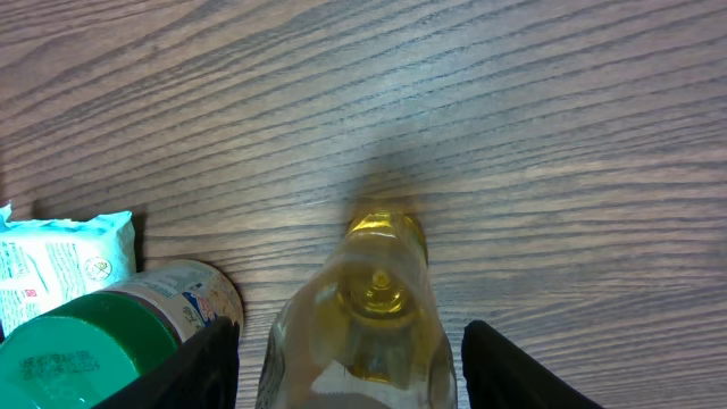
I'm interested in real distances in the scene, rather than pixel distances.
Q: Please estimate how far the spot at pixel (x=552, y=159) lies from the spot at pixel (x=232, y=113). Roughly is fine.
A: ~17 cm
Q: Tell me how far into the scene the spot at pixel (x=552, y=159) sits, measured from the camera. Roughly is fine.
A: About 19 cm.
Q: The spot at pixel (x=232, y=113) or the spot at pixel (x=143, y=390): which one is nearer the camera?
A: Looks like the spot at pixel (x=143, y=390).
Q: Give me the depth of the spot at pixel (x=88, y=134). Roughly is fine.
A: I'd estimate 22 cm.
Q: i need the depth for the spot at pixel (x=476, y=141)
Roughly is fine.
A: Maybe 19 cm.
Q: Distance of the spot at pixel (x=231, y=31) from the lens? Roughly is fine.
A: About 20 cm.
